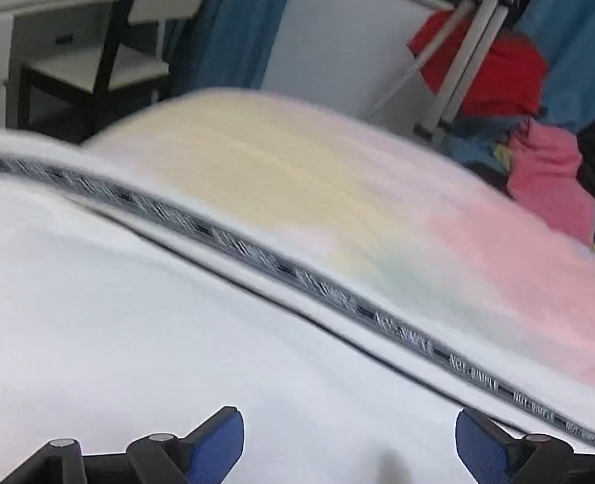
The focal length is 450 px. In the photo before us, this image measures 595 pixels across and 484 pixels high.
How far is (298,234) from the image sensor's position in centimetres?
39.8

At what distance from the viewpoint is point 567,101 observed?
1.355 m

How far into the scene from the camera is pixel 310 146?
0.527m

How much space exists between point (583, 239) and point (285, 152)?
0.989 metres

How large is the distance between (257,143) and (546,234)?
0.408 m

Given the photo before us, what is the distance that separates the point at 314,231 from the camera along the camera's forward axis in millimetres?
410

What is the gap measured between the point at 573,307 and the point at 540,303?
60mm

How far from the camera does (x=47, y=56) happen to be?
1288 millimetres

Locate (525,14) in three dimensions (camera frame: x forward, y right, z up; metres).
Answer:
(1.268, 0.732, 0.803)

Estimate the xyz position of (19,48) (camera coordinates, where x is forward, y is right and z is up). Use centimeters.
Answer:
(123.7, -95.4, 68.6)

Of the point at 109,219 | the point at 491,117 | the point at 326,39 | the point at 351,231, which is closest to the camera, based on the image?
the point at 109,219

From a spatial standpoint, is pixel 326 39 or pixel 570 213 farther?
pixel 326 39

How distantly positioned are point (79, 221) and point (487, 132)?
1.386 meters

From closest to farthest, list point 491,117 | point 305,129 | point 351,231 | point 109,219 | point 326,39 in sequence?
1. point 109,219
2. point 351,231
3. point 305,129
4. point 491,117
5. point 326,39

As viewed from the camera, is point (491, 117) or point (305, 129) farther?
point (491, 117)

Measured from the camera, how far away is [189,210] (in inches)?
11.55

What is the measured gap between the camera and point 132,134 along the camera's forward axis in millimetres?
465

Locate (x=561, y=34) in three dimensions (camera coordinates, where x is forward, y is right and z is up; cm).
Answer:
(128.1, 88.0, 76.7)

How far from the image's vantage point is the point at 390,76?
64.63 inches

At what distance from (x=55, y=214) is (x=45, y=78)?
1220 mm

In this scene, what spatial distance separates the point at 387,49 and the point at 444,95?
2.048 ft

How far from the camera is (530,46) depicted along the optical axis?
3.680ft
